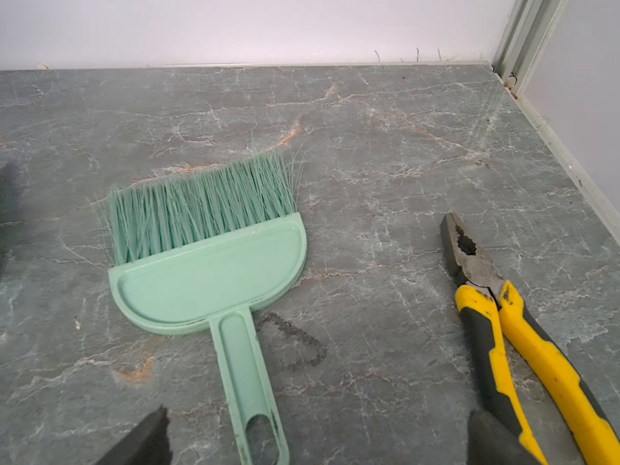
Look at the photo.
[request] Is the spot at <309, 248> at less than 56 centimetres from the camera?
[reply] Yes.
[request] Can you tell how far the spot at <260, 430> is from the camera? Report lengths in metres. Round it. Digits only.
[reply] 0.17
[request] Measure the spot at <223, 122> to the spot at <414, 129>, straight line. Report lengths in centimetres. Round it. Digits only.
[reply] 17
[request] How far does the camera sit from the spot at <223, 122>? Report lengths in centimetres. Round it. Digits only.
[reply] 32
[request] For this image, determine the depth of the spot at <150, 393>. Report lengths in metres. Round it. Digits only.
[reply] 0.18
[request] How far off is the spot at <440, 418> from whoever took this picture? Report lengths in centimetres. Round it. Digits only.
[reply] 17
